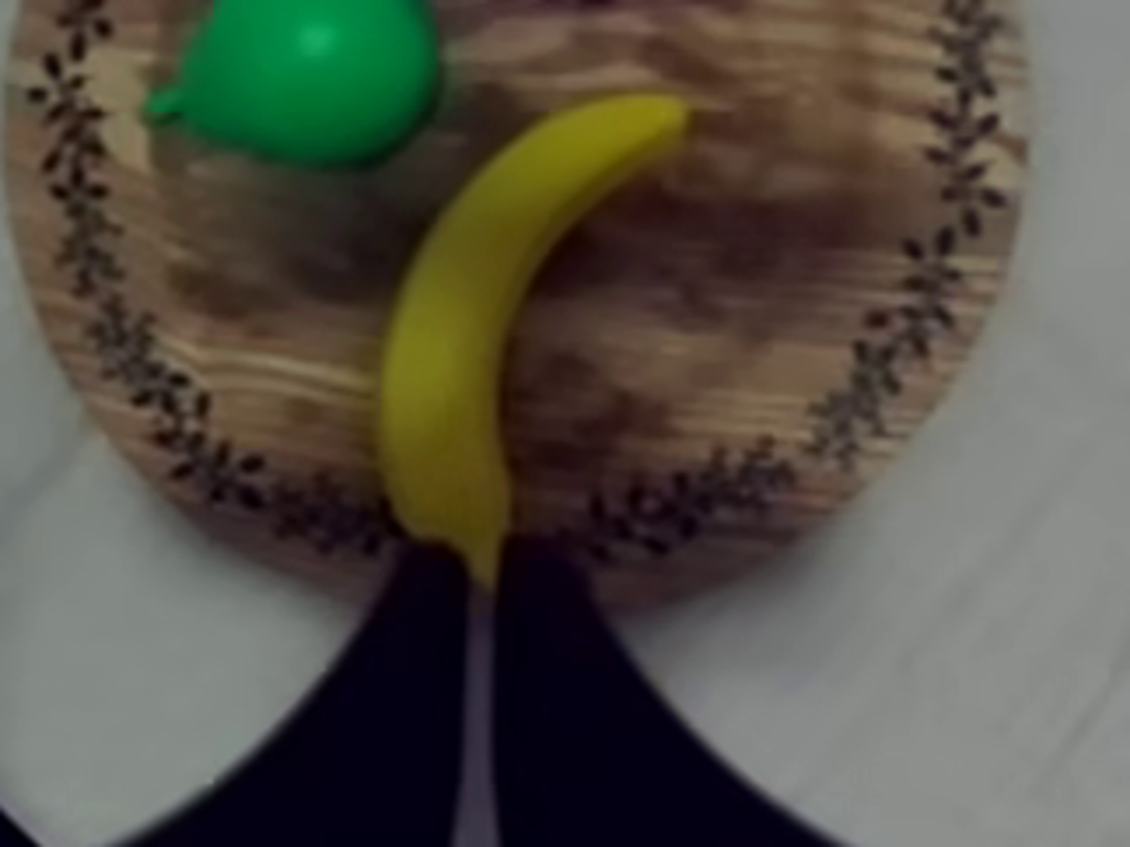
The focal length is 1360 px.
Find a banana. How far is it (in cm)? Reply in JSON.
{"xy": [596, 145], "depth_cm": 35.9}
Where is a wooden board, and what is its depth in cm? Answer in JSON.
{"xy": [750, 323], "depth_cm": 38.0}
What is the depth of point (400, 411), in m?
0.35
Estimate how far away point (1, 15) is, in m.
0.40
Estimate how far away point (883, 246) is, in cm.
37.6
